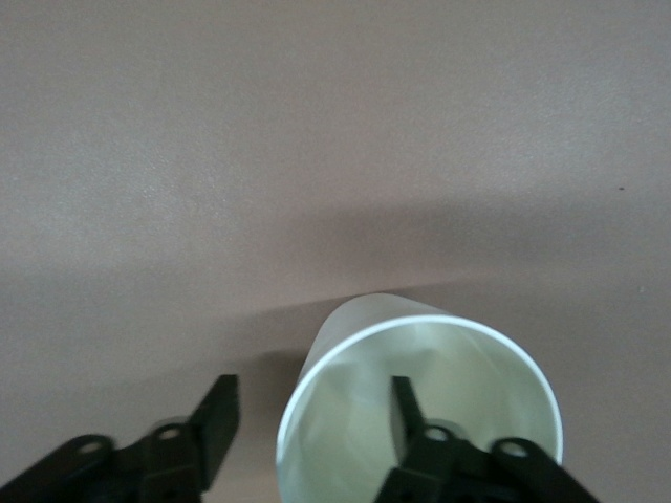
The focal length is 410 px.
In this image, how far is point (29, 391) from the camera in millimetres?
183

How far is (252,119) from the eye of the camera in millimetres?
176

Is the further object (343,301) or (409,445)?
(343,301)

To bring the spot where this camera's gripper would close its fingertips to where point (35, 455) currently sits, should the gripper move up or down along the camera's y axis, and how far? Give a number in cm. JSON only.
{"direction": "down", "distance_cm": 3.0}

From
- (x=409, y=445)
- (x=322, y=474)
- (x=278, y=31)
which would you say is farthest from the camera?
(x=278, y=31)

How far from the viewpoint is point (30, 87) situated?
170mm

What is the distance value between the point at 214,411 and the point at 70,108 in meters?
0.141

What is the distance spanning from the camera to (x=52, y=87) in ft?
0.559

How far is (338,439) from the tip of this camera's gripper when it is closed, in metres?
0.021

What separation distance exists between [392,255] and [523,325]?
0.072m

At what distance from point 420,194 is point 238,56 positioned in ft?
0.325

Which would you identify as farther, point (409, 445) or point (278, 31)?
point (278, 31)

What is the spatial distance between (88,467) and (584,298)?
204mm

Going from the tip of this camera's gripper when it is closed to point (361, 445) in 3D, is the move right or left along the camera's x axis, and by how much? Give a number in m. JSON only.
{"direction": "right", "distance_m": 0.020}

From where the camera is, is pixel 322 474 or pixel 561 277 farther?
pixel 561 277

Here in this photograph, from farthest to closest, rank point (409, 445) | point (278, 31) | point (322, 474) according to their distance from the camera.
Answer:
point (278, 31) > point (322, 474) > point (409, 445)

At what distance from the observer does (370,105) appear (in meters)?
0.178

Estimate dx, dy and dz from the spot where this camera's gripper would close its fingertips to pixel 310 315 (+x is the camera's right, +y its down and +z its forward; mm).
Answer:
(-2, -35, 22)

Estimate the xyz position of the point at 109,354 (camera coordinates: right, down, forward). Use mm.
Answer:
(-104, 45, 183)

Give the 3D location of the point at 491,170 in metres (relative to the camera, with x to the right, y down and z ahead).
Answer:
(0.069, -0.039, 0.183)

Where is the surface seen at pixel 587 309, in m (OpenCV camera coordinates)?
(0.119, 0.026, 0.192)

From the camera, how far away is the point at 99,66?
0.170m

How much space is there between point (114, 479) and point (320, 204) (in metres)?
0.122

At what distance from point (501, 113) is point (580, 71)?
4.0cm

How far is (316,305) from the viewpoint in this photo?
7.30 inches

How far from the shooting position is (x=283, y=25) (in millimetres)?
172

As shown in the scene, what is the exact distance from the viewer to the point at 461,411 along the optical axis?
0.566 feet
